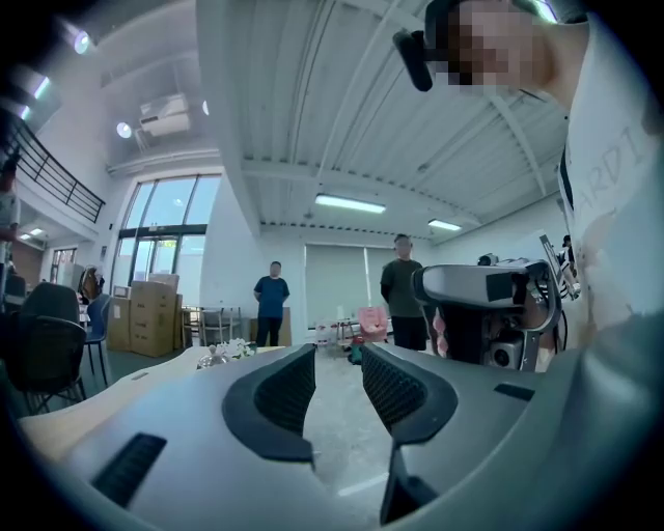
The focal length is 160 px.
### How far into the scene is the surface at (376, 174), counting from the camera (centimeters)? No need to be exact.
223 centimeters from the camera.

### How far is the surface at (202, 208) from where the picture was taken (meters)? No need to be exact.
Close to 3.40 meters.

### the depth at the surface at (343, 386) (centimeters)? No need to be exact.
Maybe 177 centimeters.

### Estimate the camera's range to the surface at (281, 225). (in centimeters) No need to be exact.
374 centimeters, roughly.

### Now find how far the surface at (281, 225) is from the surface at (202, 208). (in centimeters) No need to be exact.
Around 238 centimeters, point to point.

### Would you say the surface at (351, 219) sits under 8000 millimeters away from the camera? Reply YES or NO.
YES

